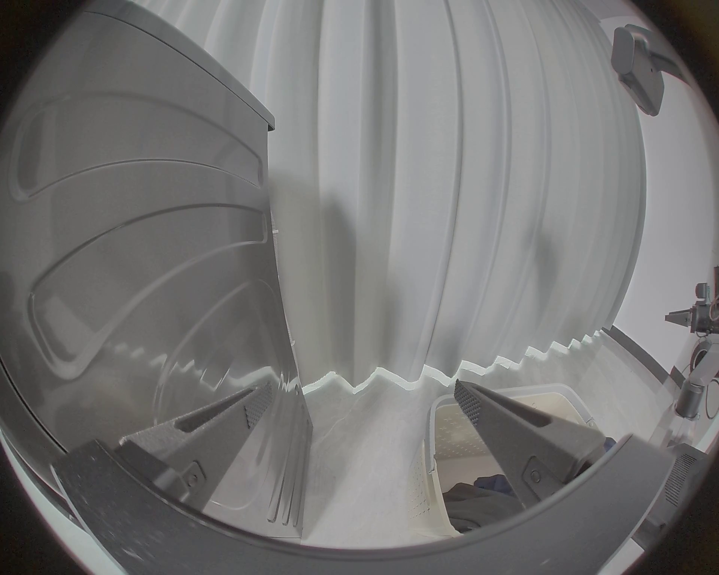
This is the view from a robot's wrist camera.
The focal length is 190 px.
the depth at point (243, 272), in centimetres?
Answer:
~22 cm
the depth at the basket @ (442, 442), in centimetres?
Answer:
~39 cm
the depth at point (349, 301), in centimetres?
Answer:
~56 cm
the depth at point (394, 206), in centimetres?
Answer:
~53 cm
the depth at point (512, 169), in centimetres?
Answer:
~48 cm
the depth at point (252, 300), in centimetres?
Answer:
~24 cm
